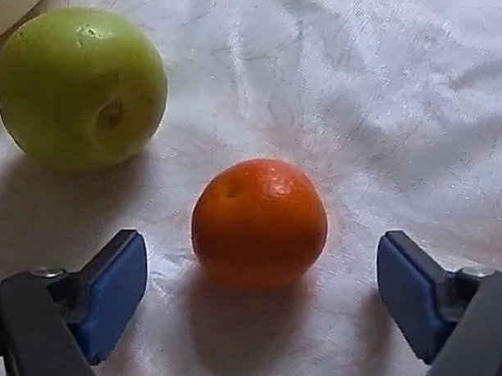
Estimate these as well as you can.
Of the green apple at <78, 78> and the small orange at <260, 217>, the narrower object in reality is the small orange.
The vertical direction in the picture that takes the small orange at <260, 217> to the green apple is up.
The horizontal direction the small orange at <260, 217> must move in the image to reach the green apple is left.
